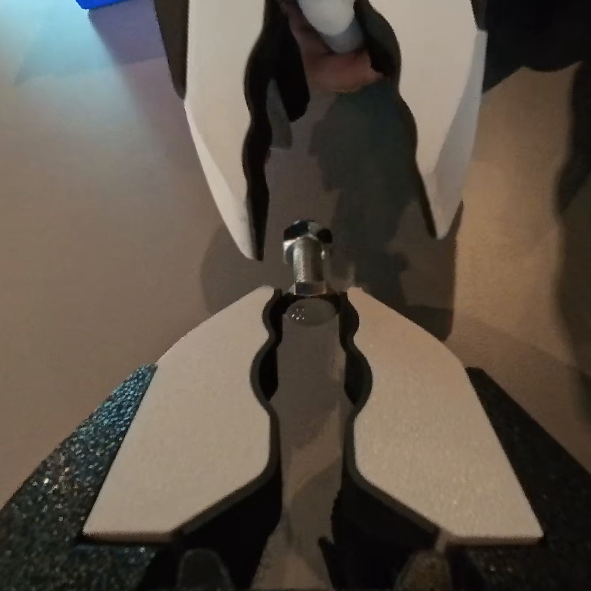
checking depth order, the spot at (419, 496) or the steel bolt located at (306, 268) nearer the camera?
=> the spot at (419, 496)
depth of the spot at (44, 113)
=> 30.4 cm
depth of the spot at (321, 30)
=> 17.6 cm
Who is nearer to the camera, the spot at (333, 453) or the spot at (142, 419)?
=> the spot at (142, 419)
How far away does the spot at (221, 414) sit from the point where this was shot?
=> 8.2 cm
